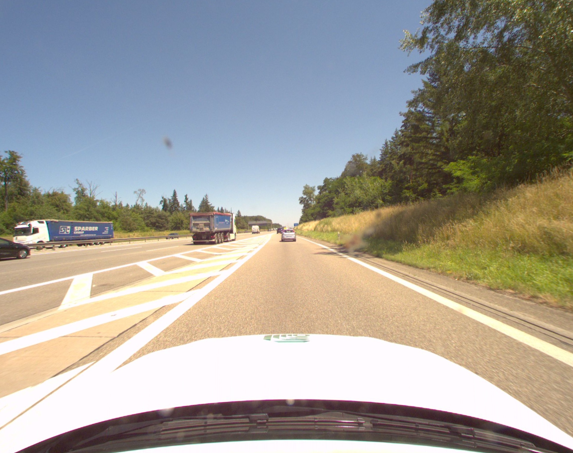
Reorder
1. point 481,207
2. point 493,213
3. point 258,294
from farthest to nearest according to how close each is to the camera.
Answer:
1. point 481,207
2. point 493,213
3. point 258,294

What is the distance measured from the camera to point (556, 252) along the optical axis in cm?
710

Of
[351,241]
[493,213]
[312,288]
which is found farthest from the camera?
[351,241]

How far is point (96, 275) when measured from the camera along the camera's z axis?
10.1 meters

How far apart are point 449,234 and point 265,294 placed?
28.9ft

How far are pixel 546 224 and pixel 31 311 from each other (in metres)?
12.4

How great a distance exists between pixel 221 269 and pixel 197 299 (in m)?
4.71

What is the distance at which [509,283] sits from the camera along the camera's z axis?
20.8 feet

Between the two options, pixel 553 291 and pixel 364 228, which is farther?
pixel 364 228

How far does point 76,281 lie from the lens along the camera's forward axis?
8.98 meters

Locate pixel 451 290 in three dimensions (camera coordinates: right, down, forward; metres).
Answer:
(3.80, 1.47, 6.64)

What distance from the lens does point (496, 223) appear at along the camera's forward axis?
1017cm

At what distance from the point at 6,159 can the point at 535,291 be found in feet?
358

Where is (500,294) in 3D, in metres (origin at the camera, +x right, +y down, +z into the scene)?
(4.50, 1.40, 6.05)

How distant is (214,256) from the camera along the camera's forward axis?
16863 millimetres

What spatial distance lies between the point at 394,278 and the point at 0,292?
10.7 metres

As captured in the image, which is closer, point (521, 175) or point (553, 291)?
point (553, 291)

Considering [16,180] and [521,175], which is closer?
[521,175]

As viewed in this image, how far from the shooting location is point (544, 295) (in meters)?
5.29

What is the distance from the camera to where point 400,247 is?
47.3 feet

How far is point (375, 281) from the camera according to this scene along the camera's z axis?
8035 millimetres

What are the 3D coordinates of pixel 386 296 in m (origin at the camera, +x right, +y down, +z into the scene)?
(2.18, 1.50, 6.24)

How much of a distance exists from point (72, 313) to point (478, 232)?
1258 cm
